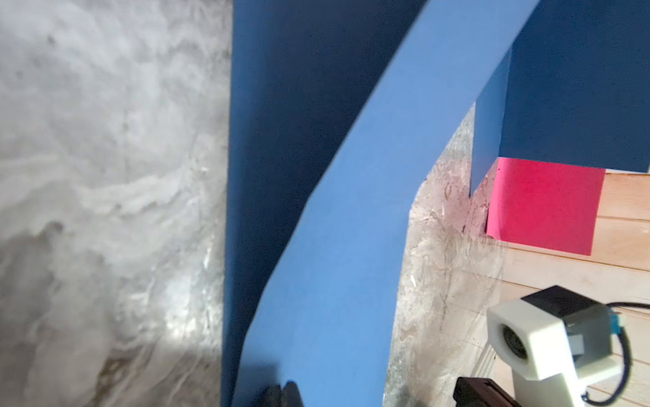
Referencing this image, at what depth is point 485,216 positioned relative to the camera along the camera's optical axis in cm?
33.7

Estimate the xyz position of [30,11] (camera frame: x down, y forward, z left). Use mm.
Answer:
(-26, 39, 42)

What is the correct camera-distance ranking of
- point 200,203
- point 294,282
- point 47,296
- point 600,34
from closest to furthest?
point 47,296 → point 200,203 → point 294,282 → point 600,34

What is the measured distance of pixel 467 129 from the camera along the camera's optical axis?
23.1 centimetres

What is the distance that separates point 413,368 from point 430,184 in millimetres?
118

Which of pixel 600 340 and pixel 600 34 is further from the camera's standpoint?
pixel 600 34

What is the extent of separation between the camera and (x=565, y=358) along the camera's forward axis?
0.564 ft

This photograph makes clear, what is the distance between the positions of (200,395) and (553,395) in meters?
0.199

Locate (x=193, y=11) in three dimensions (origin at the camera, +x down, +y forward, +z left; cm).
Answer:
(-3.5, 5.8, 2.6)

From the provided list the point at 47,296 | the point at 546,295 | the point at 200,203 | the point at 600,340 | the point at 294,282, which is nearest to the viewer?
the point at 47,296

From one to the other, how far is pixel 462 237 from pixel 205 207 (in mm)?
244

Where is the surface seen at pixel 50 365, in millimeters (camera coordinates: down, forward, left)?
(26, 44, 46)

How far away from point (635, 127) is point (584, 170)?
66mm

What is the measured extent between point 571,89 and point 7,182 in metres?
0.357

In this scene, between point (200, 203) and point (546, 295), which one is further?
point (546, 295)

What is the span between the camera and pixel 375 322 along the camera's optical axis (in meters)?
0.144

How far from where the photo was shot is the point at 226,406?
77mm

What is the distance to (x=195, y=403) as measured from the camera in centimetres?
6.8

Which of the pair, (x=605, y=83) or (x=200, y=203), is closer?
(x=200, y=203)

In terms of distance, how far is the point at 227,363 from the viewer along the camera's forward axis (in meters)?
0.075

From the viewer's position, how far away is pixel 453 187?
8.81 inches

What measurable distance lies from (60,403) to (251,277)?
4.4 centimetres

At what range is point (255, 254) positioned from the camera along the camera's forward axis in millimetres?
78
